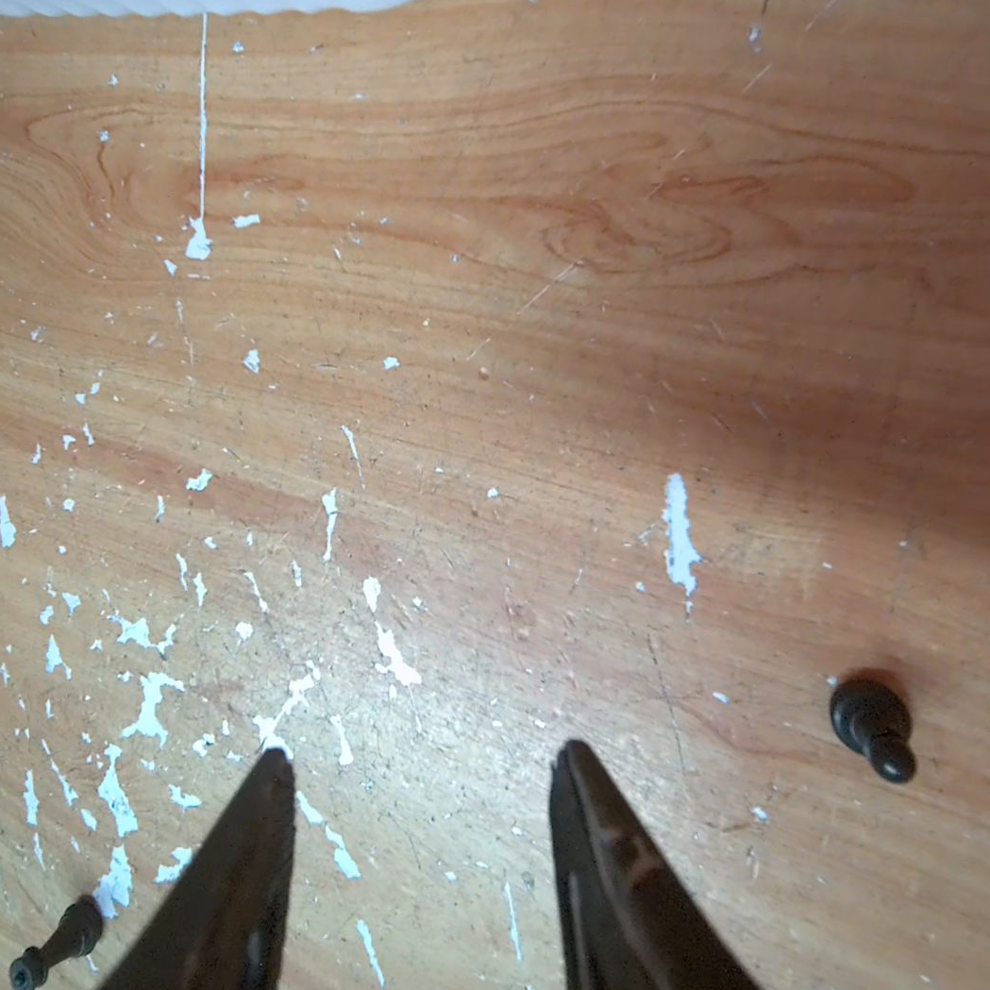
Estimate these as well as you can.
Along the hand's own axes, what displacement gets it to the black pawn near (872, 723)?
97 mm right; 30 mm down; 35 mm forward
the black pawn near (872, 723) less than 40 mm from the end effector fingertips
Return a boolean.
False
